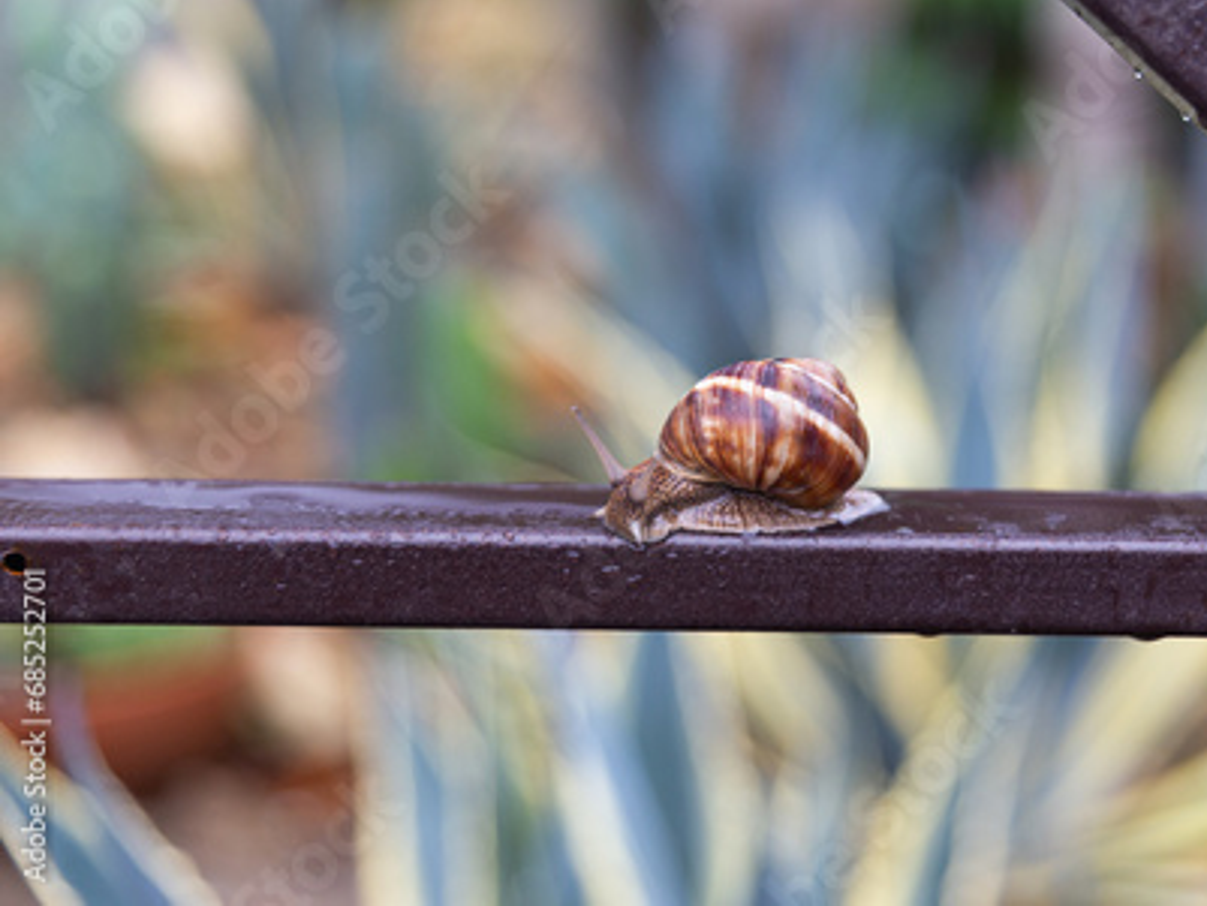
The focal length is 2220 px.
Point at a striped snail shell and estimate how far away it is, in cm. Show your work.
Pixel: (747, 456)
Endpoints: (600, 513), (862, 425)
Span in pixels = √((862 - 600)² + (513 - 425)²) = 276 px
Physical span ≈ 4.7 cm
Distance = focal length · physical span / span in pixels = 2220 · 4.7 / 276 = 37.8 cm
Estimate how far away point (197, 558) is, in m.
0.312
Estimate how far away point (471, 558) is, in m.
0.313
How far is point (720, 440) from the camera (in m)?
0.385
